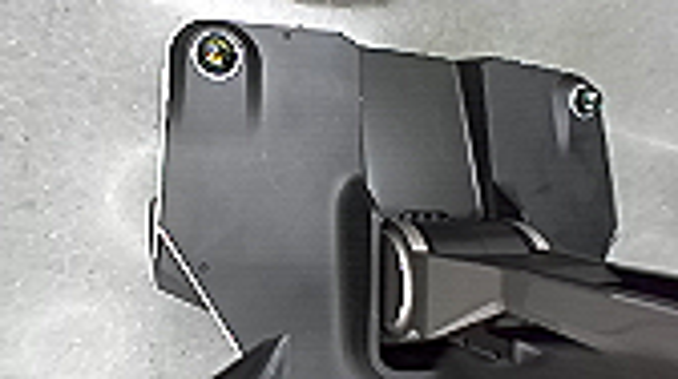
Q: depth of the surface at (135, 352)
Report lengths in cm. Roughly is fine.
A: Estimated at 66 cm.
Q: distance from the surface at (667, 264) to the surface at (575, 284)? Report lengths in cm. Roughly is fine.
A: I'd say 117 cm.
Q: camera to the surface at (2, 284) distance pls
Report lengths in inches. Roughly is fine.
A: I'd estimate 24 in.
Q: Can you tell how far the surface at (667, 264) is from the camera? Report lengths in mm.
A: The depth is 1072 mm.
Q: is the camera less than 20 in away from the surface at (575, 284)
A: Yes
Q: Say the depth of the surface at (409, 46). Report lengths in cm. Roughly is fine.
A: Estimated at 81 cm.
